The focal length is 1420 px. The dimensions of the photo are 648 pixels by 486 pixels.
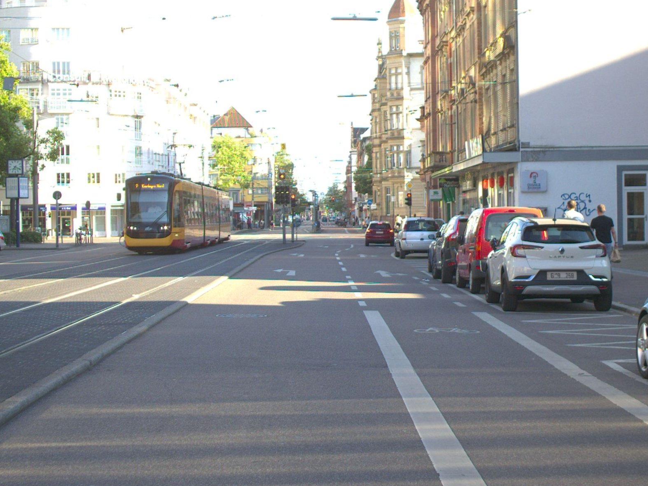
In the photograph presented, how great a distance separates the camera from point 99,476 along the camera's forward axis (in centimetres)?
840

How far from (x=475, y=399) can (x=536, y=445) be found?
8.32 ft

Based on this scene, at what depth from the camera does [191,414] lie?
435 inches

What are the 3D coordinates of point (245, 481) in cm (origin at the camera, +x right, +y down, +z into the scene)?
(-46, 138, 825)

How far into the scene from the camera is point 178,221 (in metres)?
60.6

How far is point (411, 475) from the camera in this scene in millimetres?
8528

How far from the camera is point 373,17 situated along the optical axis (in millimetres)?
50279

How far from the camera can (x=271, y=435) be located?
10.0 m

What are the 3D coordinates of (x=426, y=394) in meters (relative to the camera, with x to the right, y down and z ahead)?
(0.91, 1.34, 12.58)

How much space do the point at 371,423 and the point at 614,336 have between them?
31.2 ft

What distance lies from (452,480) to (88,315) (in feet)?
45.9

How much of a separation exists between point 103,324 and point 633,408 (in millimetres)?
9686

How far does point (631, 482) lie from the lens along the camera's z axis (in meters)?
8.34

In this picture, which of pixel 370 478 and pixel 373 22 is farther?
pixel 373 22

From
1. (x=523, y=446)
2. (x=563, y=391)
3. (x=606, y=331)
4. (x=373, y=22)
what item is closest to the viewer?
(x=523, y=446)

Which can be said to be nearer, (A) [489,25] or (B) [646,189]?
(B) [646,189]

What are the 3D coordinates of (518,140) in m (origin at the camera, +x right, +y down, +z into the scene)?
(7.90, -4.14, 57.46)

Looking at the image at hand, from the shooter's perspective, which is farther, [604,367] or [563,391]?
[604,367]

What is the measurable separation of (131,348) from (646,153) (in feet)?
132

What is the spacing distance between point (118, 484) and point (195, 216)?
52.7 m

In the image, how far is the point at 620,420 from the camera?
1102cm

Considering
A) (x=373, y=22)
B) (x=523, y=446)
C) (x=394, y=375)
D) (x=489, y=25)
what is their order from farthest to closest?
(x=489, y=25) > (x=373, y=22) > (x=394, y=375) > (x=523, y=446)

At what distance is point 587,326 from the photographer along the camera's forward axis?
69.5ft
